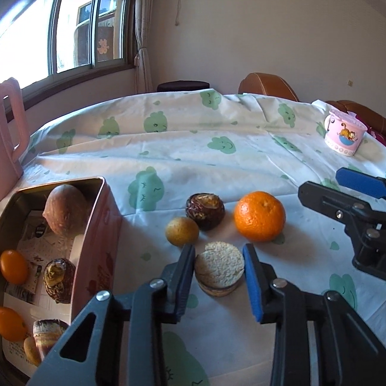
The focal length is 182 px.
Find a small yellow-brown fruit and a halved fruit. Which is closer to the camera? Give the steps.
Small yellow-brown fruit: at (182, 231), depth ≈ 13.7 cm
Halved fruit: at (219, 271), depth ≈ 10.6 cm
Comparison: 10.6 < 13.7
Closer to the camera: halved fruit
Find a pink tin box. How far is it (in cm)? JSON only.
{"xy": [108, 214], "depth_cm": 13.0}
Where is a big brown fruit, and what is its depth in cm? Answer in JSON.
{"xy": [65, 214], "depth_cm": 11.0}
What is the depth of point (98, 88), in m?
1.112
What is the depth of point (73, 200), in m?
0.119
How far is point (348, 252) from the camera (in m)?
0.153
